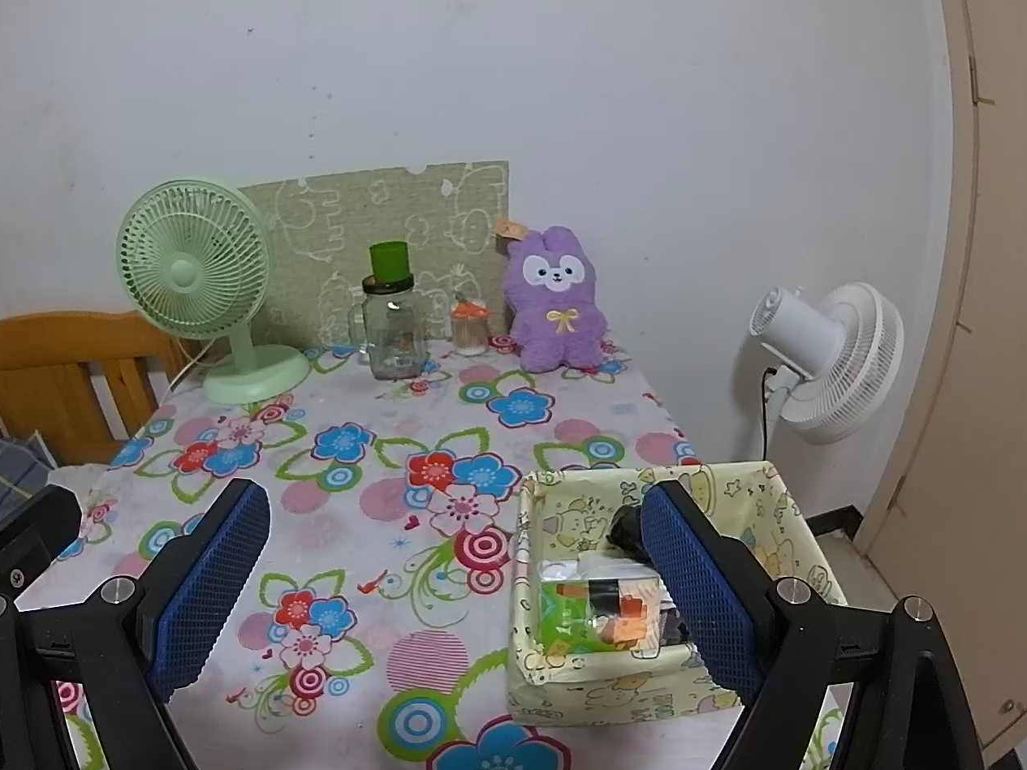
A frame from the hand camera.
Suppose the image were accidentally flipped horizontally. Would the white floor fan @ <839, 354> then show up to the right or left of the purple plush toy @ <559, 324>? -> left
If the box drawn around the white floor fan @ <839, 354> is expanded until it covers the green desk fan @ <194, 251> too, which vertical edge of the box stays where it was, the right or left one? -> right
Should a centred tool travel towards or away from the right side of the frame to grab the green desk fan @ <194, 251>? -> away from
